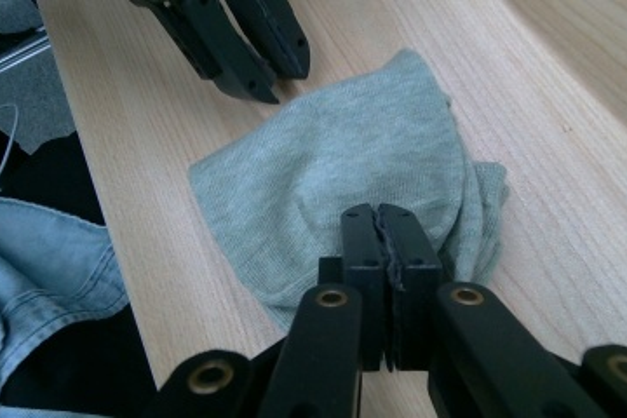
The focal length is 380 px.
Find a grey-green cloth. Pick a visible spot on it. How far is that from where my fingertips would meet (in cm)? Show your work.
Where the fingertips would meet: pixel (372, 230), depth ~ 11.2 cm
Grey-green cloth: pixel (359, 145), depth ~ 9.8 cm
Ahead = object depth - fingertip depth = 9.8 - 11.2 = -1.4 cm
Right of the fingertips ~ -0.4 cm
Down from the fingertips ~ -2.3 cm
Distance = sqrt(ahead**2 + right**2 + down**2) = sqrt((-1.4)**2 + (-0.4)**2 + (-2.3)**2) = 2.7 cm
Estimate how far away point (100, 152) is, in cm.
15.4
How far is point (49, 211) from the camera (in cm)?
25.0
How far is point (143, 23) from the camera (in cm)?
17.2
